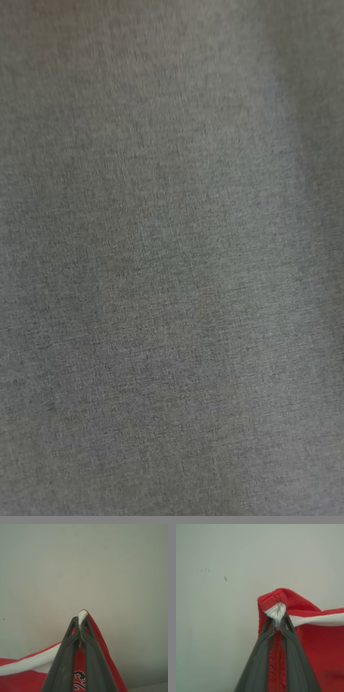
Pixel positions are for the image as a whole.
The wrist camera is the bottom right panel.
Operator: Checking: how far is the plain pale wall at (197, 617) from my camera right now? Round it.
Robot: About 25 centimetres.
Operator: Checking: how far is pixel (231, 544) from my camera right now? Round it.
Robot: About 22 centimetres.
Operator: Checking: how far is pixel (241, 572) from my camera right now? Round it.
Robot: About 24 centimetres.
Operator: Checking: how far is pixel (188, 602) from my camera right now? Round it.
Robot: About 23 centimetres.
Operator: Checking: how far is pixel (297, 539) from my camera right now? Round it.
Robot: About 26 centimetres.
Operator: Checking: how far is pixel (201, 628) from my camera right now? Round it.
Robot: About 26 centimetres.
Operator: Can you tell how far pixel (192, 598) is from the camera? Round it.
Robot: About 23 centimetres.
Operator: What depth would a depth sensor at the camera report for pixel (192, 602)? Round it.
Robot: About 24 centimetres.
